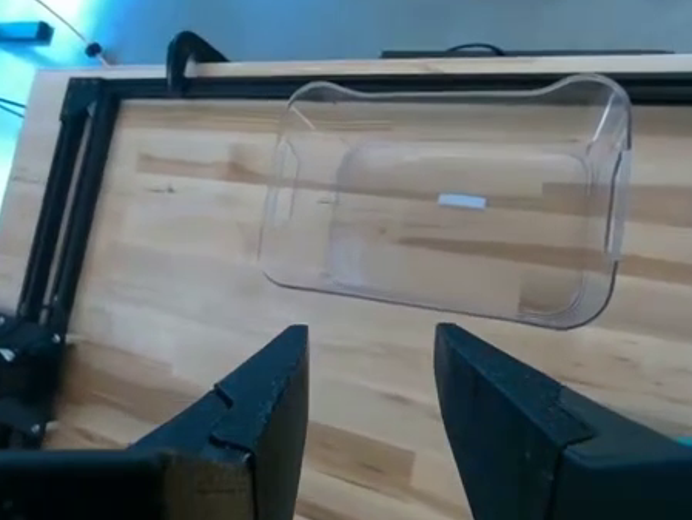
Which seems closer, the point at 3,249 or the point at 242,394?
the point at 242,394

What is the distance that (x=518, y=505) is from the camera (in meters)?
0.070

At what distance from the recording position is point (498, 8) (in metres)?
1.338

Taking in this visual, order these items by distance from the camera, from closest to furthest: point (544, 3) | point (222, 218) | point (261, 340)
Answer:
point (261, 340)
point (222, 218)
point (544, 3)

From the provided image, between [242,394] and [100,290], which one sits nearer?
[242,394]

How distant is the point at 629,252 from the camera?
402mm

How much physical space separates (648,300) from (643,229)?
0.056 meters

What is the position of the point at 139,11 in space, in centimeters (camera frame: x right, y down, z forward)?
(-78.9, -94.5, 186.2)

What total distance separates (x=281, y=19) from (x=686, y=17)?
1.108 m

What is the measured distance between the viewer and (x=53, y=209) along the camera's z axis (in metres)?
0.623

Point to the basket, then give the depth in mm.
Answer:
[446,195], 461 mm

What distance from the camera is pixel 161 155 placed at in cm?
59.6

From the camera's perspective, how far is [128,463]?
0.034 metres

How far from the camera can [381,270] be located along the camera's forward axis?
1.555 feet

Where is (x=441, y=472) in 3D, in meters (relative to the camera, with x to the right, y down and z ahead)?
(0.081, 0.181, 0.427)

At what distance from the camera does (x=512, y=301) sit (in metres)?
0.428

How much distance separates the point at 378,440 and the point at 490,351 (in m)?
0.388

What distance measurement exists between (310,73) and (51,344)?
435 millimetres
